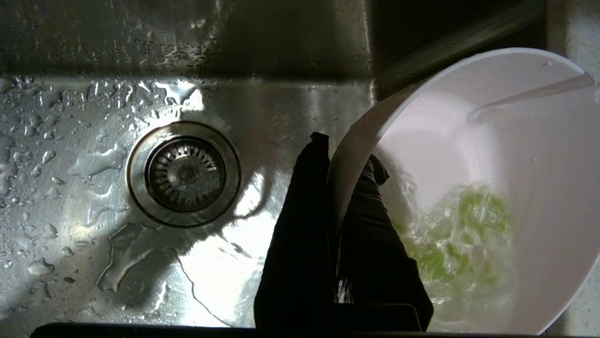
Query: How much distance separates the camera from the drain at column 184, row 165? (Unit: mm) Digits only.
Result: 330
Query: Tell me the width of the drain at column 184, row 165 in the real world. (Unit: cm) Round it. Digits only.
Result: 11
